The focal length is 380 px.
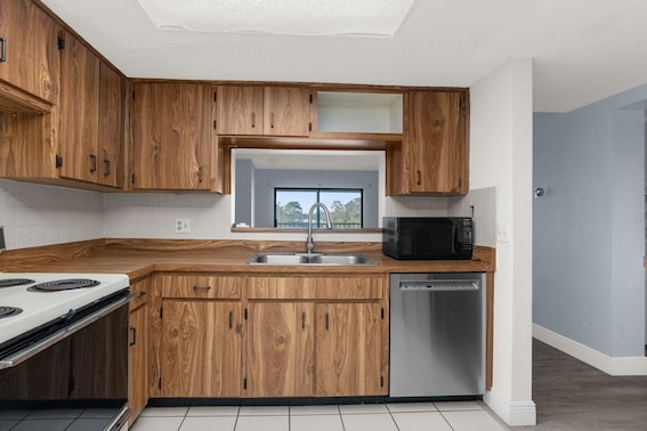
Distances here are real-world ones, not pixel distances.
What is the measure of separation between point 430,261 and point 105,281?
185cm

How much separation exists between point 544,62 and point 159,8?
2167 mm

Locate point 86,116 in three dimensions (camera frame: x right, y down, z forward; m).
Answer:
(-1.30, -0.54, 2.03)

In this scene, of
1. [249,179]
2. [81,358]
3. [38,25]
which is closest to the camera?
[81,358]

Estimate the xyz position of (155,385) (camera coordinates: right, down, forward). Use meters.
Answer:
(-0.99, 1.01, 2.18)

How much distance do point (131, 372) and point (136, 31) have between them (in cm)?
176

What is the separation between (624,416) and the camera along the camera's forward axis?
7.51 ft

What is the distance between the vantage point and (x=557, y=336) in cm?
349

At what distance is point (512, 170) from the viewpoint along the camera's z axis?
2.21 meters

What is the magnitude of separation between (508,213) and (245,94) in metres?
1.83

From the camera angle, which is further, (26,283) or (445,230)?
(445,230)

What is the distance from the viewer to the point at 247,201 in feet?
9.64

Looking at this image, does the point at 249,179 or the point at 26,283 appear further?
the point at 249,179

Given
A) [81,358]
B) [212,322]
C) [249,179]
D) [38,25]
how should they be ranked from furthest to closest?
1. [249,179]
2. [212,322]
3. [38,25]
4. [81,358]

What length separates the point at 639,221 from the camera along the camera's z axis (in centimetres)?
302

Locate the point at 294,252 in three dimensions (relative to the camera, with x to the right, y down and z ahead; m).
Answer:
(-0.22, 0.28, 2.87)

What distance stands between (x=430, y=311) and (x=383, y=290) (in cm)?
32

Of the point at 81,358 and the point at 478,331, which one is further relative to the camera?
the point at 478,331

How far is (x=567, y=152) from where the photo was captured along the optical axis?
11.3ft

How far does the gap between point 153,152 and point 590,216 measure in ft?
11.3

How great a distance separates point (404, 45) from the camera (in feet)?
6.72

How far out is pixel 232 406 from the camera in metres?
2.27

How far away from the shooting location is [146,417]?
2104 millimetres
